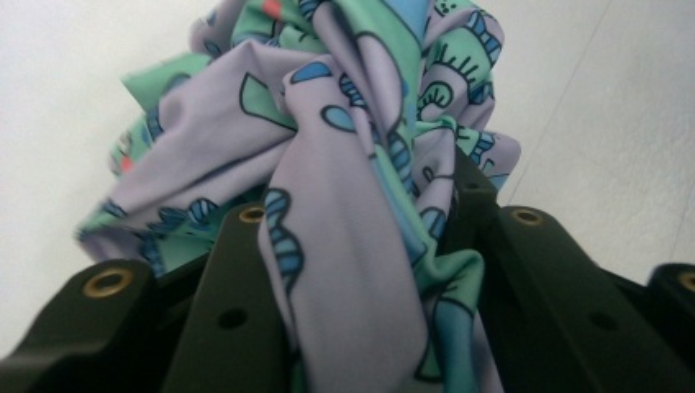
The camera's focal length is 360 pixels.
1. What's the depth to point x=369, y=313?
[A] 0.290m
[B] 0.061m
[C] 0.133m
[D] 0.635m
B
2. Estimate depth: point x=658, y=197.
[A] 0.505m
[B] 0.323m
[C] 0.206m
C
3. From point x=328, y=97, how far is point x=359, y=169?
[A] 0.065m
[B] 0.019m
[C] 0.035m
B
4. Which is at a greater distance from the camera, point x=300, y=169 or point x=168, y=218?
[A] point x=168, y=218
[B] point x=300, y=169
A
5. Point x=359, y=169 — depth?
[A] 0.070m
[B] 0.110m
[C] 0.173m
A
